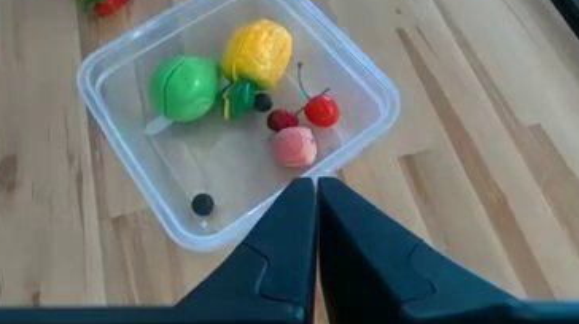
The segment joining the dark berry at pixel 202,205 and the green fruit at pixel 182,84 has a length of 89mm.
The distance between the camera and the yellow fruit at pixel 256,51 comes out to 391mm.
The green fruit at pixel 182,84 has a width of 53mm.
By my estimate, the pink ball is 374mm from the camera.
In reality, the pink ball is 31mm wide.
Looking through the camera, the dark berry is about 366mm away.
